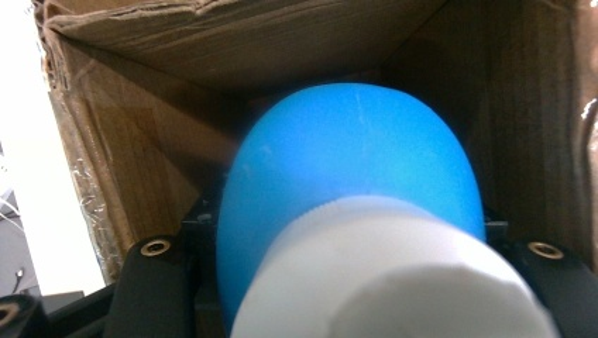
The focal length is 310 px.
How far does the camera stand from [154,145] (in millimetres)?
87

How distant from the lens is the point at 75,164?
0.204 ft

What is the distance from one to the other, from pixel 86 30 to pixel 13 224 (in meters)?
1.255

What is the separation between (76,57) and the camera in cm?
6.2

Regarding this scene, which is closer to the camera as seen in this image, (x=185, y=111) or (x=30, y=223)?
(x=185, y=111)

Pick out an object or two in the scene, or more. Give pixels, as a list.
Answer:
- white ribbed cap (395,282)
- round blue bottle (353,157)

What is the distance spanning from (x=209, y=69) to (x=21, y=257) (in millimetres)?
1247

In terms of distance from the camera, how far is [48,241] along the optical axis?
256mm

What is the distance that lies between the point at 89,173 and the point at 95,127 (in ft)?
0.033

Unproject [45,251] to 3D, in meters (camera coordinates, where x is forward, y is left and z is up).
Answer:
(0.258, 0.215, -0.070)

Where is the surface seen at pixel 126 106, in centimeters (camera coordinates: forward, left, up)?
(7.6, 4.3, 1.6)

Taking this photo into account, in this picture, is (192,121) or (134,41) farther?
(192,121)

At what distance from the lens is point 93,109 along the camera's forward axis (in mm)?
66

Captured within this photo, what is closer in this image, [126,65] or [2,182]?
[126,65]

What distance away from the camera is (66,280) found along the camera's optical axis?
25.9cm

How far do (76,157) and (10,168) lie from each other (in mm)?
270

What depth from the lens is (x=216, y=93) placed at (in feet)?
0.446

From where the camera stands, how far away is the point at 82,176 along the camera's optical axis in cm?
6.3
